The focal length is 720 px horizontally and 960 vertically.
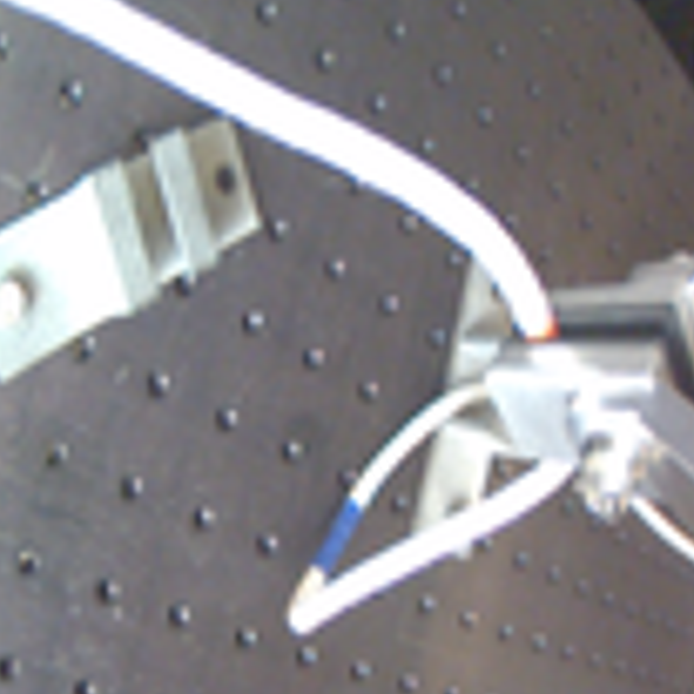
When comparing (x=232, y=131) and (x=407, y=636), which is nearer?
(x=232, y=131)

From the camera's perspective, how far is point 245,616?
23.2 cm

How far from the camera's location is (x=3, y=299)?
183mm

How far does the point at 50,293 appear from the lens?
19.3 cm

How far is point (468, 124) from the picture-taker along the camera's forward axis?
28.5 centimetres

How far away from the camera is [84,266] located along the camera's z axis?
0.197 meters

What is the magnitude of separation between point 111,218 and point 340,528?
117mm

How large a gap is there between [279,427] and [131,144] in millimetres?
85

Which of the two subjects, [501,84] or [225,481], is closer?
[225,481]

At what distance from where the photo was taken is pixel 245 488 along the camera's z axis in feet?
0.762

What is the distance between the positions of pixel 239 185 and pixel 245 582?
0.321ft

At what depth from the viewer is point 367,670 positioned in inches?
10.20

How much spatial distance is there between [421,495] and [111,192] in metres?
0.149

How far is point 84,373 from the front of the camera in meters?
0.202

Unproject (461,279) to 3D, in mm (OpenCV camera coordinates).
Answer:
(46, -20, 284)

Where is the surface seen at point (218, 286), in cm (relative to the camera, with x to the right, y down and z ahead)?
(-4.1, -1.5, 22.6)

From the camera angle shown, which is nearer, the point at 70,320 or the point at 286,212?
the point at 70,320

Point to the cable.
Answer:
(286, 111)
